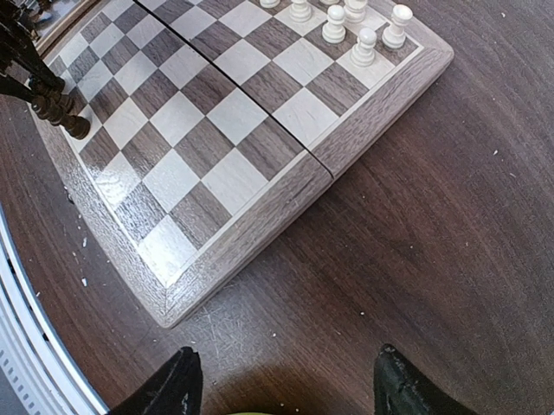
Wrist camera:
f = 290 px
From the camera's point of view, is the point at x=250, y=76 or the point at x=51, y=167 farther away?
the point at x=51, y=167
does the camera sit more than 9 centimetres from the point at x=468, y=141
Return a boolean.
true
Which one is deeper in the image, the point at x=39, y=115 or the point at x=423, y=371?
the point at x=423, y=371
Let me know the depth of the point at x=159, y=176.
about 17.7 centimetres
